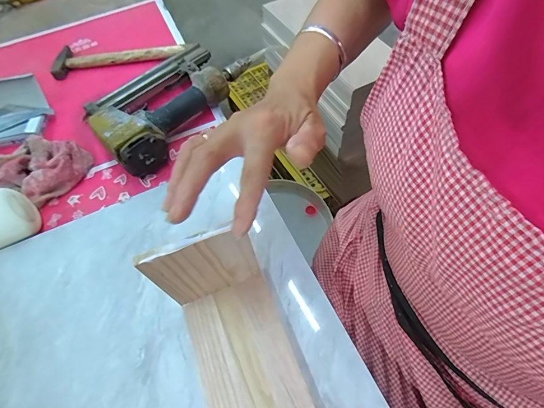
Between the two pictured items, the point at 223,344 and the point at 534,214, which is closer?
the point at 534,214

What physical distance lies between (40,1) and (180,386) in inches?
34.71

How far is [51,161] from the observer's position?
448mm

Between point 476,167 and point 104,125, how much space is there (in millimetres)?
430

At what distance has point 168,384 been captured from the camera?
313 mm

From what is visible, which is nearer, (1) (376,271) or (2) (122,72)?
(1) (376,271)

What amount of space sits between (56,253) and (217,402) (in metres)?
0.255

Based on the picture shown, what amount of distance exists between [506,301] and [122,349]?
0.332 metres

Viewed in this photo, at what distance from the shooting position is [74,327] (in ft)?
1.146

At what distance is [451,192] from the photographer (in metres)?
0.168

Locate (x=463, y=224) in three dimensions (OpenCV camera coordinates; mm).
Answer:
(100, 11, 166)

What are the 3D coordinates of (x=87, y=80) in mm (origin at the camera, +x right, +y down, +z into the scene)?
(-320, -214, 590)

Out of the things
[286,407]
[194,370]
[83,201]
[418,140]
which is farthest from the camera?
[83,201]

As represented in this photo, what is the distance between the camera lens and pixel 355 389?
295 mm

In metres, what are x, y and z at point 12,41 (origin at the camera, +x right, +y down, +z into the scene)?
(-0.517, -0.326, 0.685)

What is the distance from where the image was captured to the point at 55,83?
58.9 centimetres

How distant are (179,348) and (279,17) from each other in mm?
681

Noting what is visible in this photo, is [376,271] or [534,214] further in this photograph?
[376,271]

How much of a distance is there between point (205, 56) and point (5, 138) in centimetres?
33.1

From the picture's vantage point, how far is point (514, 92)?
150 millimetres

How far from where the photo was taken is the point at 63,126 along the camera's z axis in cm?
53.6

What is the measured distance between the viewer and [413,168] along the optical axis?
7.78 inches

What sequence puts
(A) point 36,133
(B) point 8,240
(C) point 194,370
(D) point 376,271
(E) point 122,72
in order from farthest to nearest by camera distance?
(E) point 122,72
(A) point 36,133
(B) point 8,240
(D) point 376,271
(C) point 194,370
